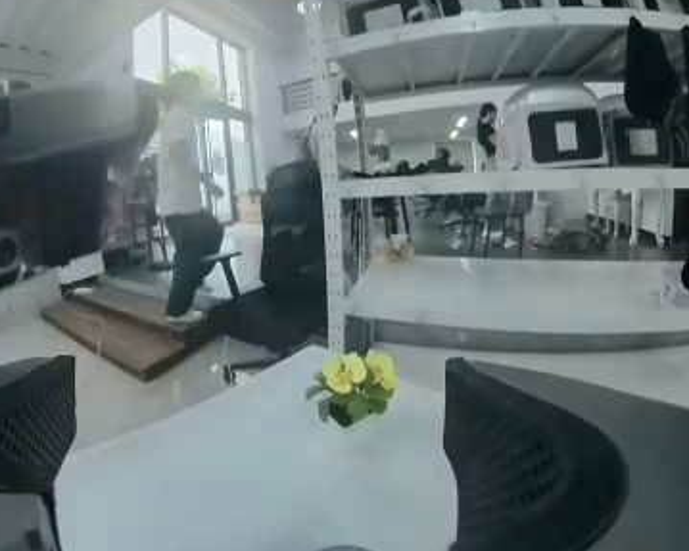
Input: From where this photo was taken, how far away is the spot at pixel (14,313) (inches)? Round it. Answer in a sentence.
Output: From the lens, the spot at pixel (14,313) is about 57 in away.
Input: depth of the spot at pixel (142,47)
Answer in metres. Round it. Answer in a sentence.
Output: Relative to the camera, the spot at pixel (142,47) sits at a depth of 2.58 m.
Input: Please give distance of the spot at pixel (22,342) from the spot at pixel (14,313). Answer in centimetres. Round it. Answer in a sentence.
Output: The spot at pixel (22,342) and the spot at pixel (14,313) sit about 38 cm from each other.
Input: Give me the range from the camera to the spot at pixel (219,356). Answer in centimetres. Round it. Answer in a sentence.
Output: Measured from the camera, the spot at pixel (219,356) is 169 cm away.
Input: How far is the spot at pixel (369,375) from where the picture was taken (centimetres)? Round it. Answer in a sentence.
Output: Looking through the camera, the spot at pixel (369,375) is about 37 cm away.
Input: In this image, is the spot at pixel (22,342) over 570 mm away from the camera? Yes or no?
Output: yes
